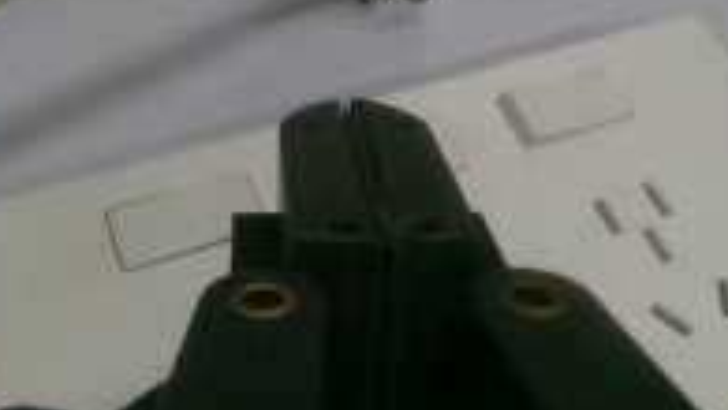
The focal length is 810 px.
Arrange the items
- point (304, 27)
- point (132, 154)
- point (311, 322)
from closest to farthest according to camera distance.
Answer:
point (311, 322)
point (132, 154)
point (304, 27)

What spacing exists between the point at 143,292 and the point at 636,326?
0.308ft

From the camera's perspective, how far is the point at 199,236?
155 mm

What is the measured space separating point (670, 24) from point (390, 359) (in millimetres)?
157

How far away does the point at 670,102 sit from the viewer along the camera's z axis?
0.636ft

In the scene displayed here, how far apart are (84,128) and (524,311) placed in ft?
0.474

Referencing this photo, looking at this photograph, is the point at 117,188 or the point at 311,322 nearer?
the point at 311,322

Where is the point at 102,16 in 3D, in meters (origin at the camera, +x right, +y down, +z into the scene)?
(-0.070, -0.050, 0.206)

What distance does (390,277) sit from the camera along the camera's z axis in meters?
0.079

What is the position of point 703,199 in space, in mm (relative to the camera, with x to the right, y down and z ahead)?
(71, -2, 183)

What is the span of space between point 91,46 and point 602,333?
167 mm

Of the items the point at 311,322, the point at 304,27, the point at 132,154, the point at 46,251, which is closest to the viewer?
the point at 311,322

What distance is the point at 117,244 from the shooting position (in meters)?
0.151

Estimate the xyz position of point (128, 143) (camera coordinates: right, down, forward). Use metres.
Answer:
(-0.057, -0.015, 0.191)

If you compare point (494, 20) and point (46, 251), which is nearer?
point (46, 251)

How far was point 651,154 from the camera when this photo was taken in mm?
186

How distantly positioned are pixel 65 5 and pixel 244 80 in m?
0.054

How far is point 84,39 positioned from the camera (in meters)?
0.202

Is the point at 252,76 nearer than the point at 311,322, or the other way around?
the point at 311,322

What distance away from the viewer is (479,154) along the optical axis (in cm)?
17.7

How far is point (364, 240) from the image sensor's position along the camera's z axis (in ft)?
0.259

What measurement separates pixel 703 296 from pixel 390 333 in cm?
11.1

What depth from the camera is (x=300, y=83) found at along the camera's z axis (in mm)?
208
